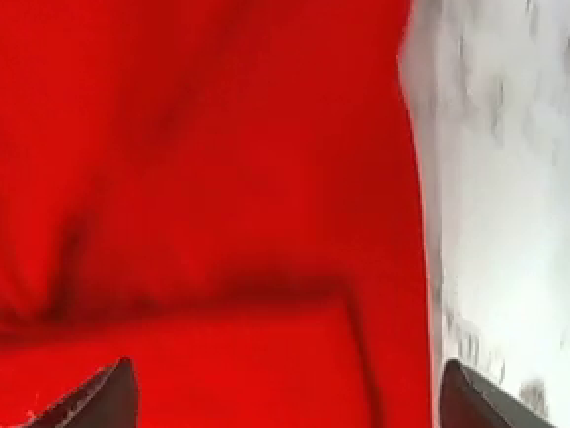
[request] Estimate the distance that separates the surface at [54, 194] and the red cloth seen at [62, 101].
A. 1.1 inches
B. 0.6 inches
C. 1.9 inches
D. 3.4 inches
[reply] A
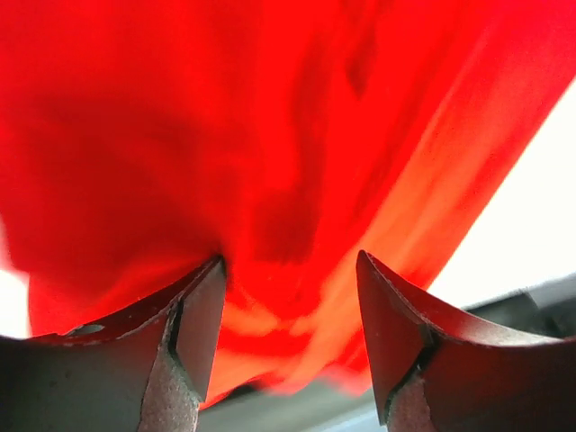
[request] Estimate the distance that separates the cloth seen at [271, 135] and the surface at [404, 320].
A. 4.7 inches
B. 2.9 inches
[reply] B
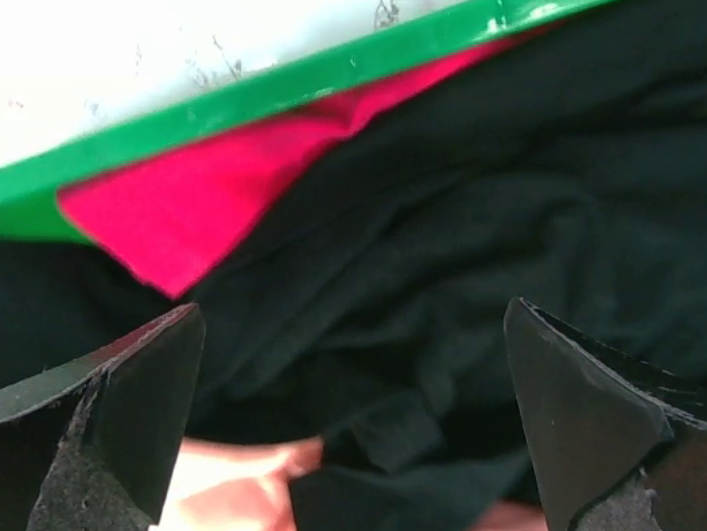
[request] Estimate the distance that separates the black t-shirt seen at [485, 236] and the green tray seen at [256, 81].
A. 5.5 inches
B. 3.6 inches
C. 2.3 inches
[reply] B
